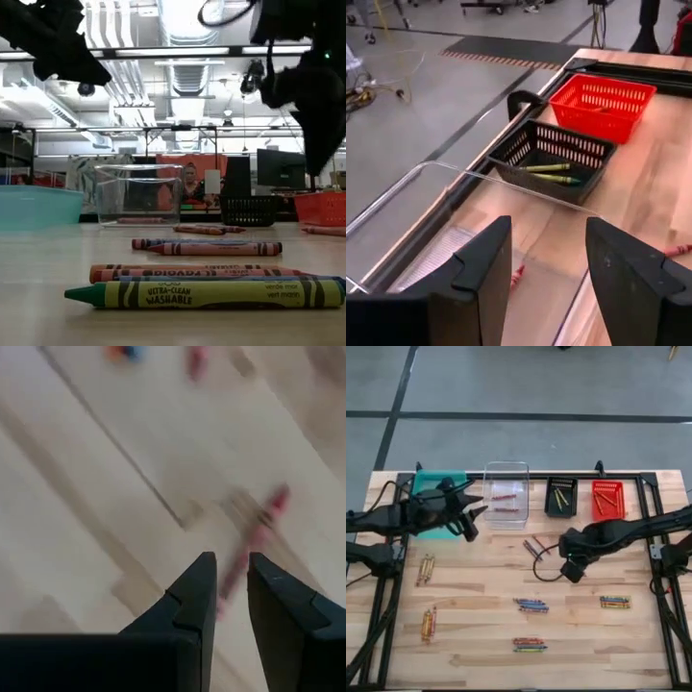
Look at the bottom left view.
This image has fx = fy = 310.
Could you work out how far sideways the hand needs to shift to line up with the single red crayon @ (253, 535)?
0.6 inches right

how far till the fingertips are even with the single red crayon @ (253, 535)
2.8 inches

